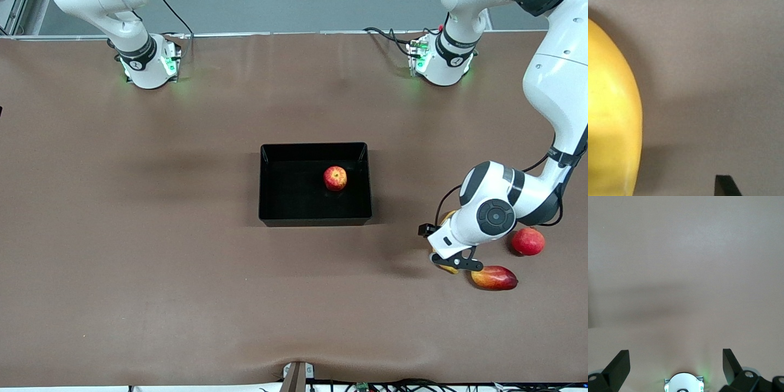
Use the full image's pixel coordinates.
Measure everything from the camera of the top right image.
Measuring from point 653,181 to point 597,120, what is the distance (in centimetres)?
7.1

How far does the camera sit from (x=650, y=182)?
19.9 cm

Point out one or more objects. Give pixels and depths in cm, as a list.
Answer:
- banana [590, 126]: 14.5 cm

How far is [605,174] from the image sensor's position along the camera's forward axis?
15.3 cm

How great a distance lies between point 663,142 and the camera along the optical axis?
190mm

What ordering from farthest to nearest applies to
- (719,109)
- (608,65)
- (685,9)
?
1. (719,109)
2. (685,9)
3. (608,65)

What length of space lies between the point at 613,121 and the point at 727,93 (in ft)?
0.221

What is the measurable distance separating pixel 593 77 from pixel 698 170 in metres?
0.091

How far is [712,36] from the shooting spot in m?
0.169

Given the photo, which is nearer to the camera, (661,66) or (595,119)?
(595,119)

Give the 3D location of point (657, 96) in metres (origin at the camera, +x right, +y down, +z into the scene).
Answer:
(-0.016, -0.001, 0.180)

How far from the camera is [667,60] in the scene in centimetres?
17.2

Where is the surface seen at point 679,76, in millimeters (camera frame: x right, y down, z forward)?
(-4, -12, 176)

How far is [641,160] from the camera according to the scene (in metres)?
0.193

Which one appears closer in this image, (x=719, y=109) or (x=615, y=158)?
(x=615, y=158)

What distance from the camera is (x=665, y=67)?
0.174 meters

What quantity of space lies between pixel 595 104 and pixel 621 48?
0.130ft

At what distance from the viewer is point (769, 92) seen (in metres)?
0.183
